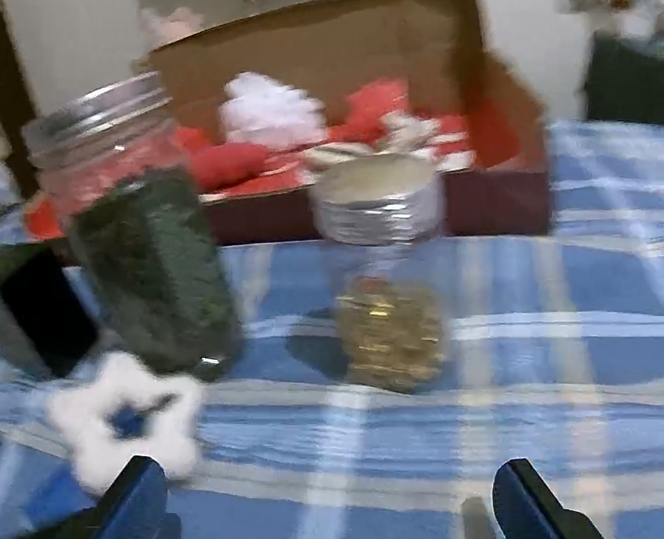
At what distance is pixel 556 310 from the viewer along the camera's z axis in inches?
7.21

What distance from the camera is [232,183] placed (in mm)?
371

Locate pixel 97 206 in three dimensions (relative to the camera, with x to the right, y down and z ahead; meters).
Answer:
(-0.080, -0.024, 0.144)

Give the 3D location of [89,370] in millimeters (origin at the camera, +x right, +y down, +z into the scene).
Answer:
(-128, 50, 214)

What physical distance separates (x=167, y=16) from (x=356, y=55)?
3.567 feet

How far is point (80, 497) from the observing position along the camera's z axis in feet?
0.431

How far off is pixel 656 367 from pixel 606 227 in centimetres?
11.6

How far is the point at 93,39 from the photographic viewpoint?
126.1cm

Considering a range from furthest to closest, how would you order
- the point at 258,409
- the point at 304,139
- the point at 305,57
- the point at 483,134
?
1. the point at 305,57
2. the point at 304,139
3. the point at 483,134
4. the point at 258,409

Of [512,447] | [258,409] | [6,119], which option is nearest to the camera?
[512,447]

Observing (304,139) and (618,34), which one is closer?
(304,139)

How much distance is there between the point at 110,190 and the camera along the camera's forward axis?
143mm

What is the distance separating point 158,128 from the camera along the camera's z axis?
15.0 centimetres

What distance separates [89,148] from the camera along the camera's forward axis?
0.133m

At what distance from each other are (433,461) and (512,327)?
2.83 inches

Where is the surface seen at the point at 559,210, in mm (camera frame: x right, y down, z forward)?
(138, -40, 257)

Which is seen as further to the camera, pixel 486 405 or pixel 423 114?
pixel 423 114

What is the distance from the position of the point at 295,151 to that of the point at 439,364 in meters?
0.293

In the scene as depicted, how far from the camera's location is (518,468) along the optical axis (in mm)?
95

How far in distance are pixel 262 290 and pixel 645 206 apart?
246 mm

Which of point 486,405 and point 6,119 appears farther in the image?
point 6,119

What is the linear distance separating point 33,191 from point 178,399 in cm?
165.9

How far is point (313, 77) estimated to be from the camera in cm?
45.6
